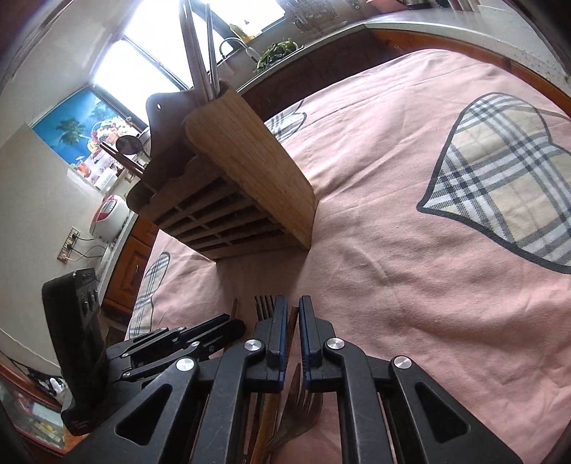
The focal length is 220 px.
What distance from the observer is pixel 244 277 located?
0.21 metres

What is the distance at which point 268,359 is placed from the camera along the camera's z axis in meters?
0.07

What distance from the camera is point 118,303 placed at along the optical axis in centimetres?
77.5

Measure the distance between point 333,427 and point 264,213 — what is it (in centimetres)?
15.0

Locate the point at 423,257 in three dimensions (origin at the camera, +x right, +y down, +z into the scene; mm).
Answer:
(85, 8, 122)

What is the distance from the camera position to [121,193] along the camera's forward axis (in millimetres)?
1258

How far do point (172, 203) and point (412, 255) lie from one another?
0.18 m

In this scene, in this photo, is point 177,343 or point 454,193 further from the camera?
point 177,343

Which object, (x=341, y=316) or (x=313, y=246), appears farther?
(x=313, y=246)

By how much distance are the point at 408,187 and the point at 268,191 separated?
0.11 meters

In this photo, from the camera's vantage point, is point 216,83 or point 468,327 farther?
point 216,83

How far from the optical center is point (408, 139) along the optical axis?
17.5 cm

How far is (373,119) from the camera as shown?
0.725 feet

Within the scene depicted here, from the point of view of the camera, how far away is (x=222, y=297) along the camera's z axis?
219mm

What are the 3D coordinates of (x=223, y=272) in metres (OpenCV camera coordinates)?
(-0.075, 0.031, 0.240)

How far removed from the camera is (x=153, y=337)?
16.2 cm

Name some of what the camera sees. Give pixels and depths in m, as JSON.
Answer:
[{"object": "holder", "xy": [228, 186], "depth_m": 0.132}, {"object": "tablecloth", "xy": [410, 221], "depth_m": 0.139}, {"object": "rice cooker", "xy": [109, 218], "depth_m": 0.945}, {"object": "fork", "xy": [300, 407], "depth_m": 0.115}]

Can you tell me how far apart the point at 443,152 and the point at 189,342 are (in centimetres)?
26.1
